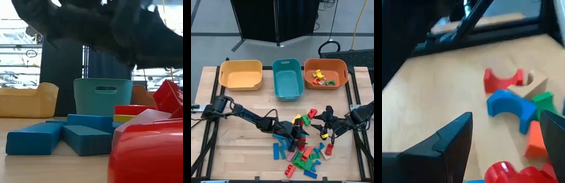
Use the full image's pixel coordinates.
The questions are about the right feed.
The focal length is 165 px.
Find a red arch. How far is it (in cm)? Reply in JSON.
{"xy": [502, 80], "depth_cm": 27.4}
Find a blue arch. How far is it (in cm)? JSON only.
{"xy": [509, 104], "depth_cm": 22.1}
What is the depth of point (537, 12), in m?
0.465
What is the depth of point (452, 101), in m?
0.261
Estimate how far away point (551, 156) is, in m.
0.090
